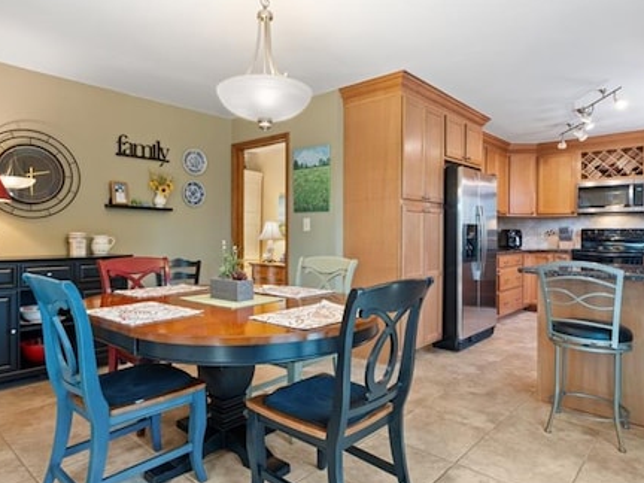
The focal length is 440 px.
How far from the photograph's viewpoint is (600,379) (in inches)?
108

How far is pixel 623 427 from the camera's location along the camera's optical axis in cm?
256

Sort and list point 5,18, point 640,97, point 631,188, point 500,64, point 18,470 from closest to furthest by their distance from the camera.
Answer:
point 18,470, point 5,18, point 500,64, point 640,97, point 631,188

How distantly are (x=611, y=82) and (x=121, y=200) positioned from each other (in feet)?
14.6

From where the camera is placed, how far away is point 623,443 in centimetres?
235

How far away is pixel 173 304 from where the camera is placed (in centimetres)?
215

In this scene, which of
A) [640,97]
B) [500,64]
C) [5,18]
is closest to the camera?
[5,18]

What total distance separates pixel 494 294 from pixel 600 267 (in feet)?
8.06

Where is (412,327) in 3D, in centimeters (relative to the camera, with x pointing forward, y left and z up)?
(162, -34, -32)

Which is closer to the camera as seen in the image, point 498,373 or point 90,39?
point 90,39

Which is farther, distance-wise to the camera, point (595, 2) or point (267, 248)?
point (267, 248)

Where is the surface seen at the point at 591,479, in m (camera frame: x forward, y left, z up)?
(2.01, -1.24, -1.09)

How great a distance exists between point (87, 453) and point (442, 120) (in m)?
3.78

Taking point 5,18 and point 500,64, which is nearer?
point 5,18

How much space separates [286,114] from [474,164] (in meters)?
3.14

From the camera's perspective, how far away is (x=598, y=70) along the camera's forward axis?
3430 millimetres

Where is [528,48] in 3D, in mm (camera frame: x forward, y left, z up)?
(3046, -1455, 1362)

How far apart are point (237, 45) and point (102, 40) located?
92cm

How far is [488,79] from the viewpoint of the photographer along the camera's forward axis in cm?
366

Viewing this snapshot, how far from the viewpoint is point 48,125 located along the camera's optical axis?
3.62 metres

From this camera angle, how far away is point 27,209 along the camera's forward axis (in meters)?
3.52

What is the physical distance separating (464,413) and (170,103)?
12.5 feet

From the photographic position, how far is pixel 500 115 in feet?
15.7
